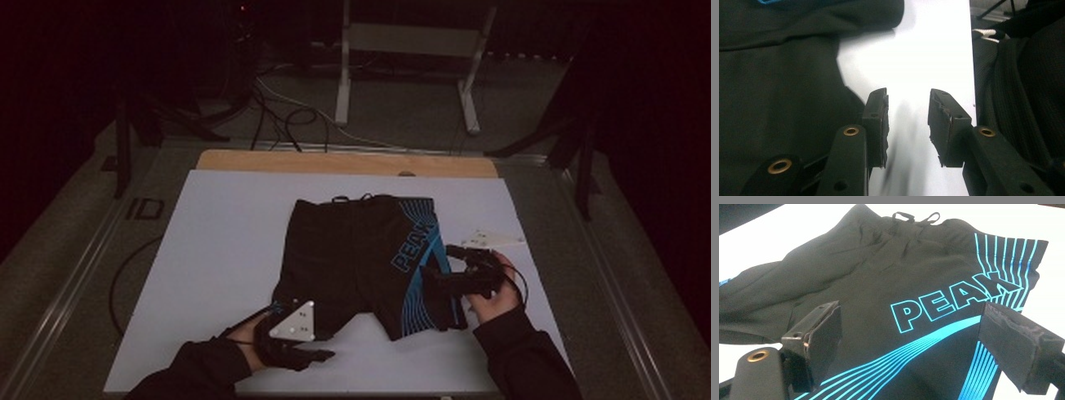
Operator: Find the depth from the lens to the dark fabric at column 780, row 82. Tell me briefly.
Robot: 16.0 cm, roughly.
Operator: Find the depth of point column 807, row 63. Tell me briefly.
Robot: 16.9 cm, roughly.
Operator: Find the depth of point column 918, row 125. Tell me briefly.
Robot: 14.8 cm, roughly.
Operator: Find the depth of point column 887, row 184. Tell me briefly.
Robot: 12.7 cm, roughly.
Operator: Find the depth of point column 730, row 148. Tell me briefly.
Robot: 13.4 cm, roughly.
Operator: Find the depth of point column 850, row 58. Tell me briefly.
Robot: 18.0 cm, roughly.
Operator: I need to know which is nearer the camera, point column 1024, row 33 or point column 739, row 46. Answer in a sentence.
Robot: It's point column 739, row 46.
